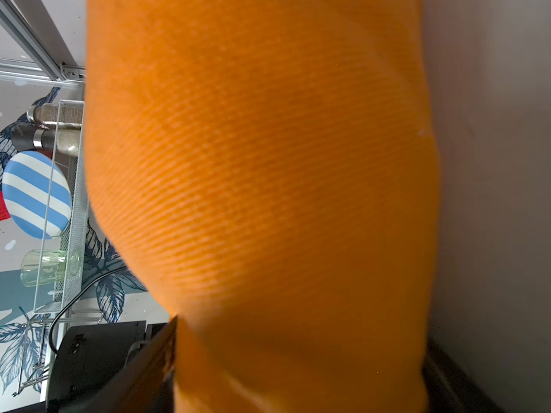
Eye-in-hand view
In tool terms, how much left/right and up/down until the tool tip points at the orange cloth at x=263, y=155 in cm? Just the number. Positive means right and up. -0.6, 6.7
